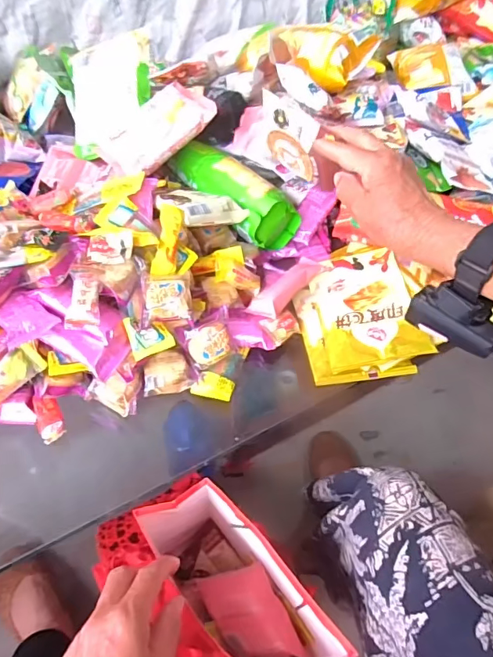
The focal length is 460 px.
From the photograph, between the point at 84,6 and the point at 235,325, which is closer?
the point at 235,325

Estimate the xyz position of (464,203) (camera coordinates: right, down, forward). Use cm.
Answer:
(25.0, -14.3, 52.5)

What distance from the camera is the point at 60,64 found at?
2.185 ft

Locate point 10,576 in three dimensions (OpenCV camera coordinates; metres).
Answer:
(-0.392, 0.413, 0.761)

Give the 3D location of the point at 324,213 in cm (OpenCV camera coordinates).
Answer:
(9.5, -14.1, 56.1)

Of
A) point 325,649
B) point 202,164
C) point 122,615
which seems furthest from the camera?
point 202,164

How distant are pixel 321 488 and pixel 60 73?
66.8cm

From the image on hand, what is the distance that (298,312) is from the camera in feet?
1.685

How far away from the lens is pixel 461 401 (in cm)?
93.9

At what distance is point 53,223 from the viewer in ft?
1.402

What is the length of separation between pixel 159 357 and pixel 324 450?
56.8 cm

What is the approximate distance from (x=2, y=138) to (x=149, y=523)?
1.792 feet

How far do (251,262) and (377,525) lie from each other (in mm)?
287

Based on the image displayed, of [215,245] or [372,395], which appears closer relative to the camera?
[215,245]

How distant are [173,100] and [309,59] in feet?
0.639

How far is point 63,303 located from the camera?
0.406m

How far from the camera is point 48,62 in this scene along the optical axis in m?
0.644

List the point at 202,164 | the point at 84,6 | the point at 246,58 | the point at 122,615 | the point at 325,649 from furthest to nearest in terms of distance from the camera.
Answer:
1. the point at 84,6
2. the point at 246,58
3. the point at 202,164
4. the point at 325,649
5. the point at 122,615

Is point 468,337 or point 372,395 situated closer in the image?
point 468,337

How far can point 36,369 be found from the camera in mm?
415

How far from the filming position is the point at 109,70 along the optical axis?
1.902 ft

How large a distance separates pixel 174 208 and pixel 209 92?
0.217 meters

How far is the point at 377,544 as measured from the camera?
38.4 centimetres
